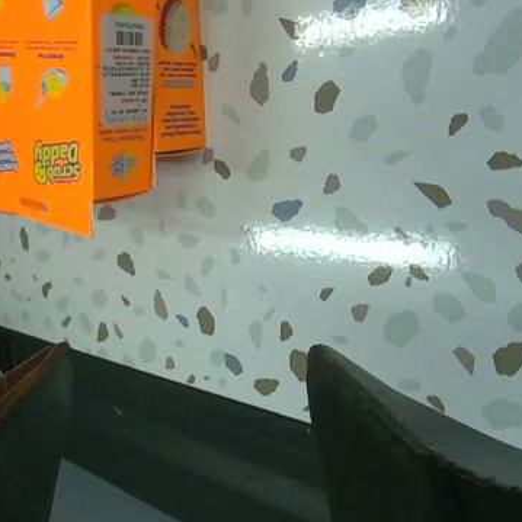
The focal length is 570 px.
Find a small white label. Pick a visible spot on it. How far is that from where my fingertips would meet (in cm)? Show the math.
Where the fingertips would meet: at (187, 355), depth ≈ 14.9 cm
Small white label: at (125, 34), depth ≈ 26.4 cm
Ahead = object depth - fingertip depth = 26.4 - 14.9 = 11.5 cm
Right of the fingertips ≈ -3.0 cm
Down from the fingertips ≈ -13.5 cm
Distance = √(ahead² + right² + down²) = √(11.5² + (-3.0)² + (-13.5)²) = 18.0 cm
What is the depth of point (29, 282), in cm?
49.8
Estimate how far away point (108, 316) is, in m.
0.435
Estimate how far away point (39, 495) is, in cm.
11.6
